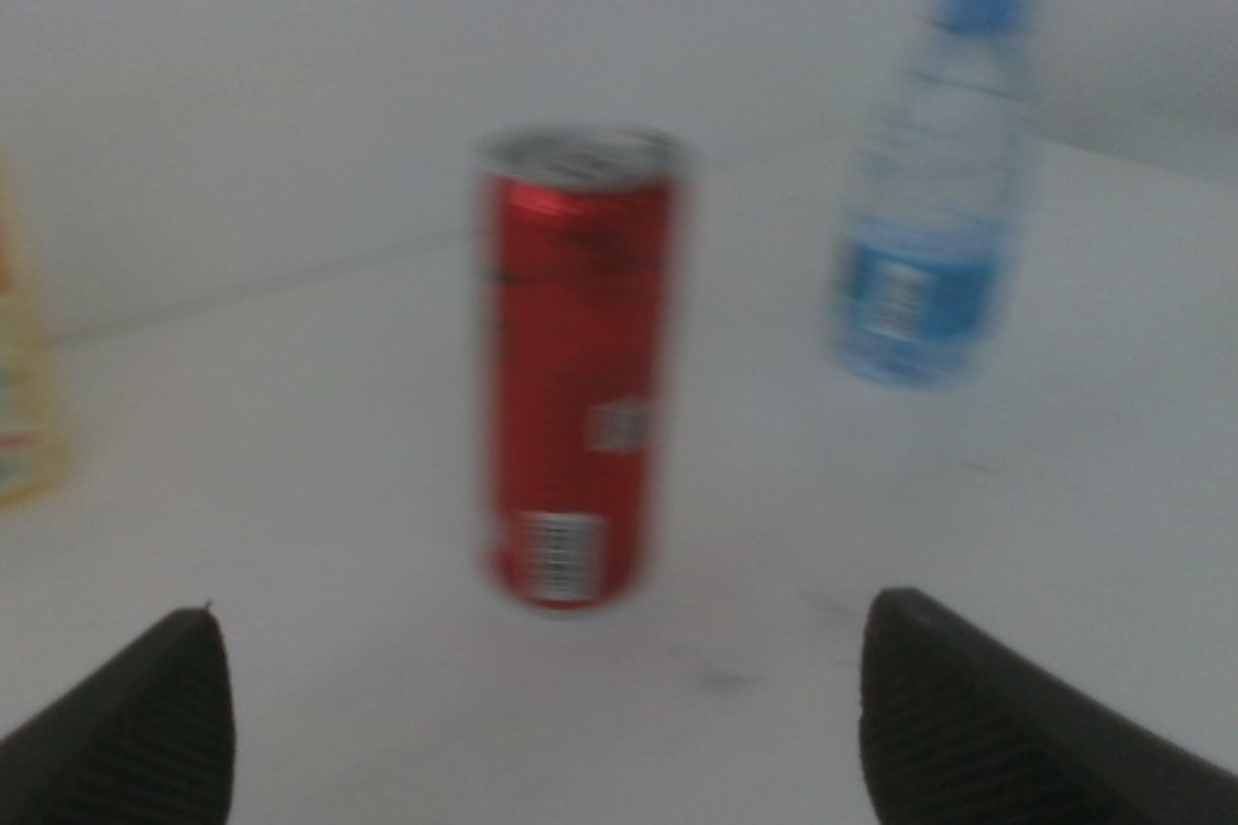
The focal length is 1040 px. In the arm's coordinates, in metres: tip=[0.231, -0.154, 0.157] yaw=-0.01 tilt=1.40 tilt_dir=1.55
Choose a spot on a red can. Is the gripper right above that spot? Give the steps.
Red can: at (585, 182)
Going straight down, the gripper lands: below the picture
Error right in the picture: about 0.017 m
Error up in the picture: about 0.171 m
Picture right, in the arm's axes = (cos(yaw), sin(yaw)) = (cos(-0.01), sin(-0.01)) = (1.000, -0.010)
Picture up, in the arm's axes = (-sin(yaw), cos(yaw)) = (0.010, 1.000)
Move = error right * picture right + error up * picture up = 0.017 * (1.000, -0.010) + 0.171 * (0.010, 1.000) = (0.019, 0.171) m
Target = tip + move = (0.231, -0.154) + (0.019, 0.171) = (0.250, 0.017) m
Length of the move = sqrt(0.019^2 + 0.171^2) = 0.172 m
Lined up (within 0.02 m)? 0.172 >= 0.02, so no
